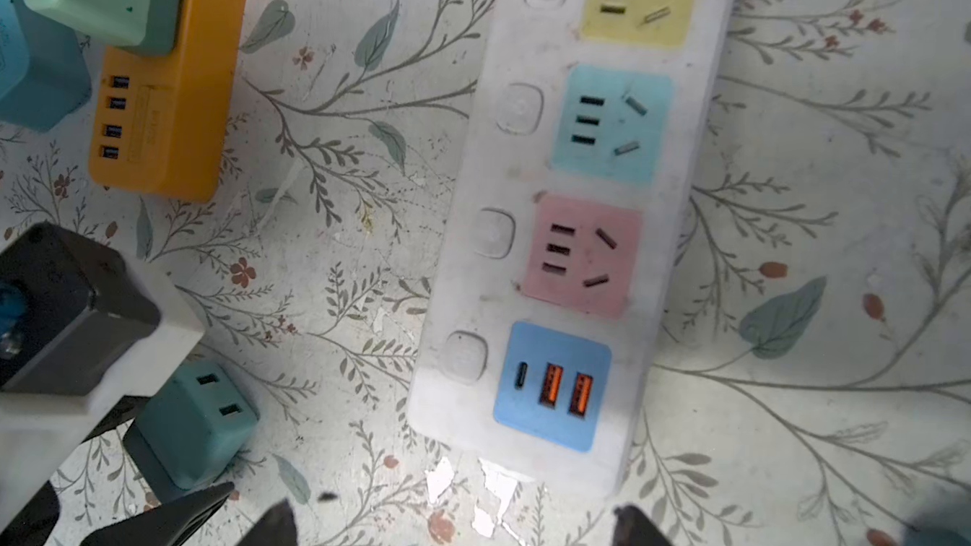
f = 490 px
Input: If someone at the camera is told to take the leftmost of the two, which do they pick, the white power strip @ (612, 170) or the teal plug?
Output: the teal plug
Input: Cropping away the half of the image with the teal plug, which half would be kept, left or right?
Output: right
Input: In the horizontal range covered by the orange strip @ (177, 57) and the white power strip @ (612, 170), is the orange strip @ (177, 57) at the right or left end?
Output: left
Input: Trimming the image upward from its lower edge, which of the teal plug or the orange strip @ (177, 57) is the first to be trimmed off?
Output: the teal plug
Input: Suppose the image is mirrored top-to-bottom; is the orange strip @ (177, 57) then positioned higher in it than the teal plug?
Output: no
